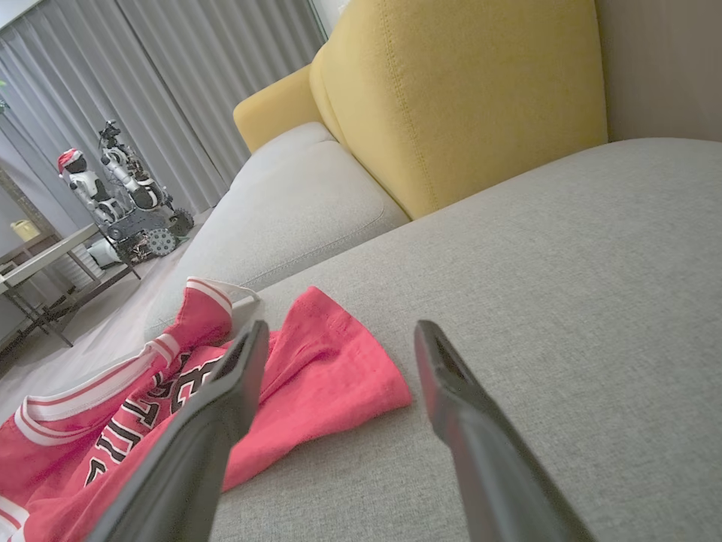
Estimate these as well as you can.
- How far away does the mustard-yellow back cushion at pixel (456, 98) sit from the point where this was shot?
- 0.531 meters
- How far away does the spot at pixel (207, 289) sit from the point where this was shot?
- 0.347 meters
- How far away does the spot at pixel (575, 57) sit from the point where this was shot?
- 0.531 meters
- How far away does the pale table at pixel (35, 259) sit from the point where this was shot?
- 1.867 meters
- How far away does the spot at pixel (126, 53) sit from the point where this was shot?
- 3.114 meters
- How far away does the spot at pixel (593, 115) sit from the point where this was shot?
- 0.574 meters
